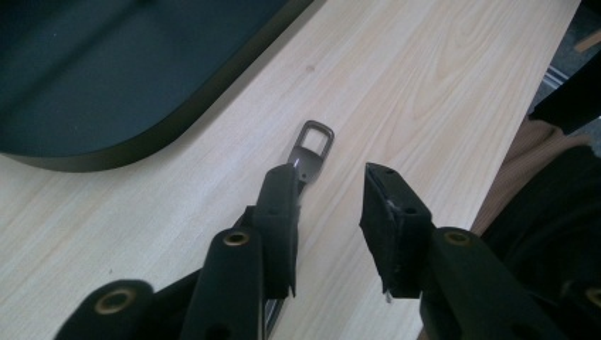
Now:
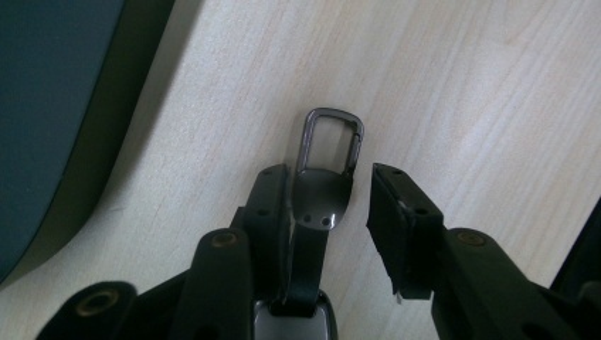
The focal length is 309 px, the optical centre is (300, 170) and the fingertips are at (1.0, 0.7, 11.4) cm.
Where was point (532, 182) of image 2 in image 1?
[438, 186]
